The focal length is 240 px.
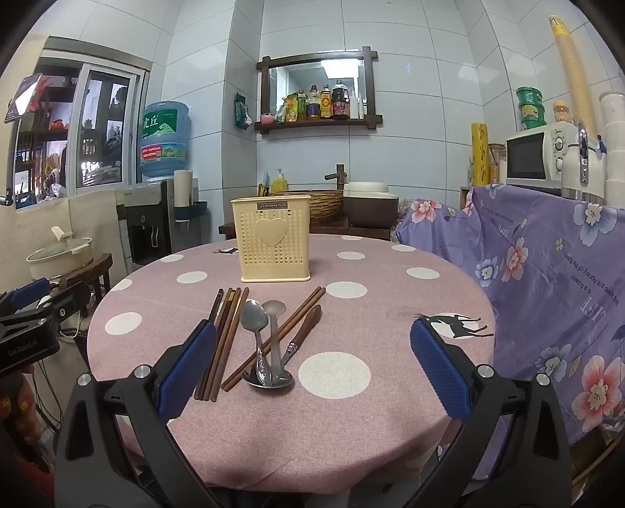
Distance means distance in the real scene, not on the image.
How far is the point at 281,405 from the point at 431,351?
14.8cm

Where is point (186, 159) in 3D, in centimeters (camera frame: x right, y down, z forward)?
(-66.4, -48.9, 106.8)

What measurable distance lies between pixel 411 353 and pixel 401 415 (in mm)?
89

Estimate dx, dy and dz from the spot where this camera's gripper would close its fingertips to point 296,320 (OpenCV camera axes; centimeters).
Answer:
(-2.3, 5.3, 18.0)

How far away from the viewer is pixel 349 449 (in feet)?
0.423

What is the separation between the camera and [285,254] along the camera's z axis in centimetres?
43.2

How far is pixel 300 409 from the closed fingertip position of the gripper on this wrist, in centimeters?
10.6

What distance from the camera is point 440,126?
3.747 feet

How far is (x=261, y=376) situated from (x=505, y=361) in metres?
0.727

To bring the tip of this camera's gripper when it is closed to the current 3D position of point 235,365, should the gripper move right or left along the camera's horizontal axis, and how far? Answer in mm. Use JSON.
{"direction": "left", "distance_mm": 83}

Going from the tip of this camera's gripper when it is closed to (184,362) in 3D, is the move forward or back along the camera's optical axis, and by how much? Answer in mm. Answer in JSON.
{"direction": "back", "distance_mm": 56}

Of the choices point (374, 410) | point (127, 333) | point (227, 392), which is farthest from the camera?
point (127, 333)

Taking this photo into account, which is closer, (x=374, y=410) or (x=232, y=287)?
(x=374, y=410)

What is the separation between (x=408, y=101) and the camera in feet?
3.745

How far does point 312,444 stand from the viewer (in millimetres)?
136

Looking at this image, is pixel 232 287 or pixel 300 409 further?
pixel 232 287

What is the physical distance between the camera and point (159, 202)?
878 millimetres

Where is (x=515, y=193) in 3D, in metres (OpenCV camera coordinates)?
(0.772, -0.226, 0.654)

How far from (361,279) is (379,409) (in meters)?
0.292

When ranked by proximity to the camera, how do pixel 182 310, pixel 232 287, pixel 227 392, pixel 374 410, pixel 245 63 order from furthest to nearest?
pixel 245 63 > pixel 232 287 > pixel 182 310 > pixel 227 392 > pixel 374 410

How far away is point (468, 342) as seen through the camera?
0.768 ft

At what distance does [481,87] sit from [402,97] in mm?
576

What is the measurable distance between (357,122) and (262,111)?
1.985ft

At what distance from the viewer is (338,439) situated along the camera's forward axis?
5.51 inches

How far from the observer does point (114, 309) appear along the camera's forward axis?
303 mm

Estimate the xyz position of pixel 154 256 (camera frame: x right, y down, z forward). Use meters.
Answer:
(-0.786, 0.020, 1.001)
